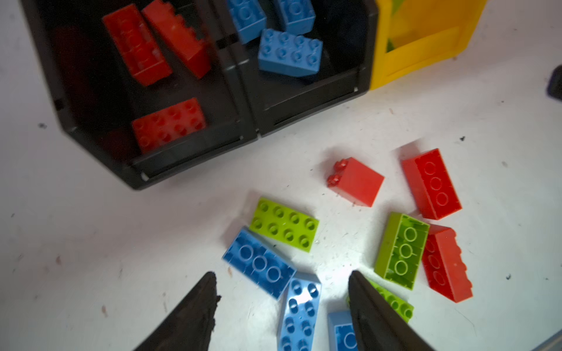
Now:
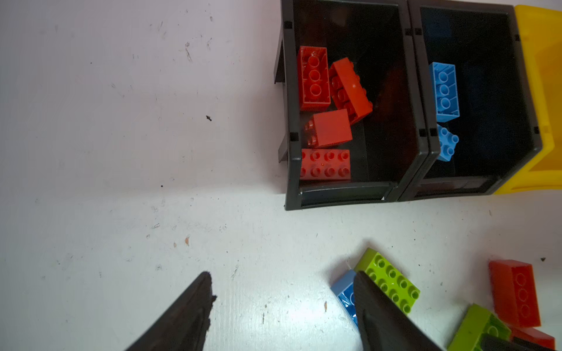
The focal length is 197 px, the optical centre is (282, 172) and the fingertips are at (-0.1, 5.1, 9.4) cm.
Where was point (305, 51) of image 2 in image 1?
[111, 22]
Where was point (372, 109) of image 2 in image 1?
[203, 45]
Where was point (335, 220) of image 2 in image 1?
[215, 181]
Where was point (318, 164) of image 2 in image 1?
[162, 127]
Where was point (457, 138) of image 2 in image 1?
[318, 42]
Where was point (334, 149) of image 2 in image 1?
[176, 104]
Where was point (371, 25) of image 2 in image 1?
out of view
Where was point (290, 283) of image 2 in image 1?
[184, 263]
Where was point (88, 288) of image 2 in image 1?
out of view
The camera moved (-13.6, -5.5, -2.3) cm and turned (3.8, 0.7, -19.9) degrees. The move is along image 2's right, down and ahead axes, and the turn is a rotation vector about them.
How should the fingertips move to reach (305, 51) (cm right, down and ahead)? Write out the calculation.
Same point in image 1: (111, 22)
Lens distortion: small
With the camera's turn undone = (111, 22) rotated by (-3.8, -0.7, 19.9) degrees = (173, -6)
Shift in x = 173 − 305 = -132 px
Pixels from centre = 173 − 282 = -109 px
Depth = (focal length × move right − pixels from centre × move ahead) ÷ shift = (197 × (-13.6) − (-109) × (-2.3)) ÷ (-132) = (-2679.2 − 250.7) ÷ (-132) = -2929.9 ÷ (-132) = 22.2 cm
Right of the camera ≈ 2.6 cm
Down from the camera ≈ -12.7 cm
Offset = (right, down, depth) − fingertips = (2.6, -12.7, 22.2) − (-0.1, 5.1, 9.4) = (2.7, -17.8, 12.8) cm
Would the fingertips close on that exact spot? no
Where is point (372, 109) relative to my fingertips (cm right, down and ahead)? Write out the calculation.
Same point in image 1: (203, 45)
Lens distortion: small
With the camera's turn undone = (203, 45) rotated by (-3.8, -0.7, 19.9) degrees = (248, 44)
Shift in x = 248 − 372 = -124 px
Pixels from centre = 248 − 282 = -34 px
Depth = (focal length × move right − pixels from centre × move ahead) ÷ shift = (197 × (-13.6) − (-34) × (-2.3)) ÷ (-124) = (-2679.2 − 78.2) ÷ (-124) = -2757.4 ÷ (-124) = 22.2 cm
Right of the camera ≈ 10.2 cm
Down from the camera ≈ -6.7 cm
Offset = (right, down, depth) − fingertips = (10.2, -6.7, 22.2) − (-0.1, 5.1, 9.4) = (10.3, -11.8, 12.8) cm
Would the fingertips close on that exact spot? no
